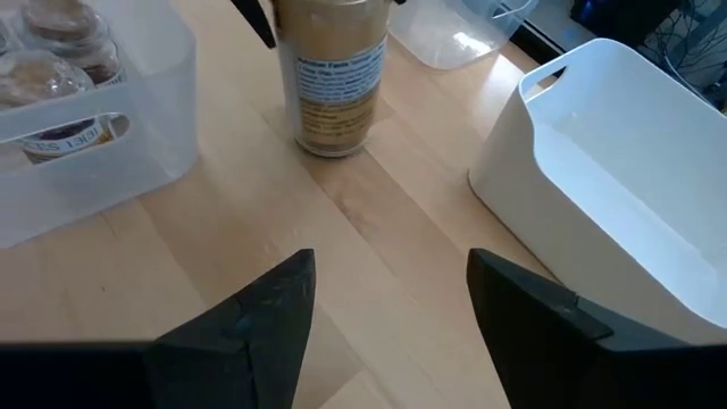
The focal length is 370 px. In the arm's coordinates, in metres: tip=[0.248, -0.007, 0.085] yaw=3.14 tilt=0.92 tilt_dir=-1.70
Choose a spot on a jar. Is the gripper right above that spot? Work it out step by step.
Jar: at (61, 27)
Spot straight below the gripper: (350, 341)
Gap right in the picture ≈ -0.159 m
Gap up in the picture ≈ 0.131 m
Picture right, in the arm's axes = (cos(yaw), sin(yaw)) = (cos(3.14), sin(3.14)) = (-1.000, 0.002)
Picture up, in the arm's axes = (-sin(yaw), cos(yaw)) = (-0.002, -1.000)
Move = gap right × picture right + gap up × picture up = -0.159 × (-1.000, 0.002) + 0.131 × (-0.002, -1.000) = (0.159, -0.131) m
Goal = tip + move = (0.248, -0.007) + (0.159, -0.131) = (0.407, -0.138) m
Length of the move = √(0.159² + (-0.131)²) = 0.206 m
Lined up (within 0.02 m)? 0.206 ≥ 0.02, so no
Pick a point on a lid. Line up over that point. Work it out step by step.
Lid: at (39, 78)
Spot straight below the gripper: (350, 341)
Gap right in the picture ≈ -0.155 m
Gap up in the picture ≈ 0.096 m
Picture right, in the arm's axes = (cos(yaw), sin(yaw)) = (cos(3.14), sin(3.14)) = (-1.000, 0.002)
Picture up, in the arm's axes = (-sin(yaw), cos(yaw)) = (-0.002, -1.000)
Move = gap right × picture right + gap up × picture up = -0.155 × (-1.000, 0.002) + 0.096 × (-0.002, -1.000) = (0.155, -0.096) m
Goal = tip + move = (0.248, -0.007) + (0.155, -0.096) = (0.403, -0.103) m
Length of the move = √(0.155² + (-0.096)²) = 0.182 m
Lined up before moving (within 0.02 m)? 0.182 ≥ 0.02, so no
